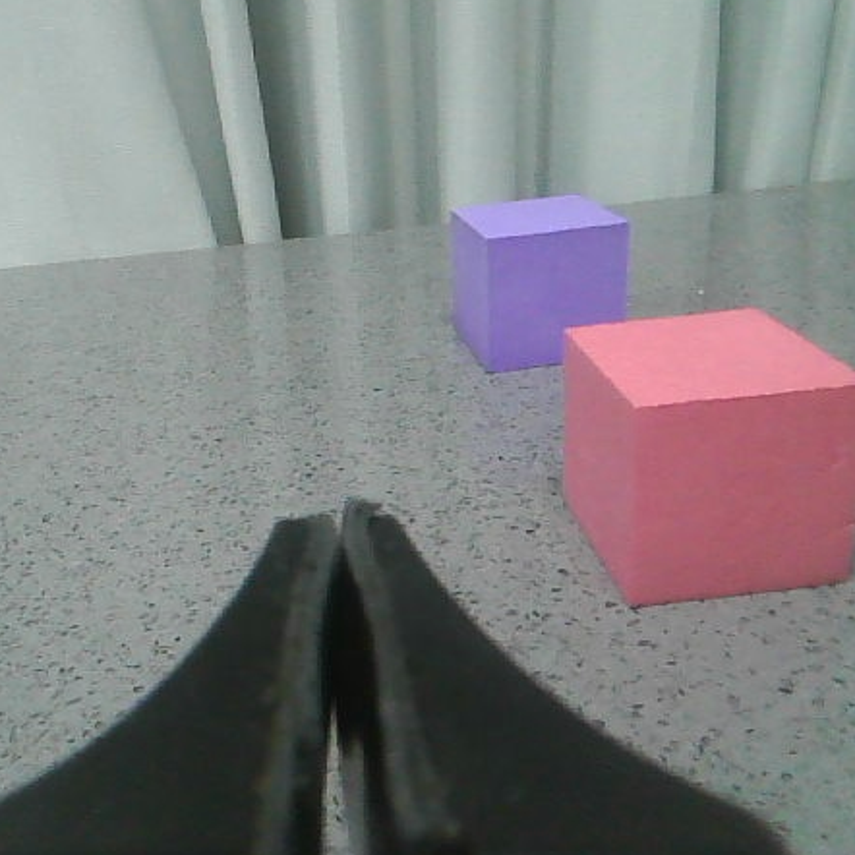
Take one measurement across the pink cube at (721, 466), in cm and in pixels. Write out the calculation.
True span: about 8.0 cm
Edges: (706, 315), (734, 594)
Span in pixels = sqrt((734 - 706)^2 + (594 - 315)^2) = 280 px
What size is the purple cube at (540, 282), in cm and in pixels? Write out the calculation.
True span: about 7.7 cm
Edges: (454, 285), (626, 280)
Span in pixels = sqrt((626 - 454)^2 + (285 - 280)^2) = 172 px
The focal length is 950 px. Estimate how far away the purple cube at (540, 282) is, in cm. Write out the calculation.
Depth = focal length * true span / span in pixels = 950 * 7.7 / 172 = 42.5 cm
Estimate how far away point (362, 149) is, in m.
0.649
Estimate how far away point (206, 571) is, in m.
0.284
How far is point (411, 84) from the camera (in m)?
0.651
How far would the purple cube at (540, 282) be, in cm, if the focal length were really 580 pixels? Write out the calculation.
Depth = focal length * true span / span in pixels = 580 * 7.7 / 172 = 26.0 cm
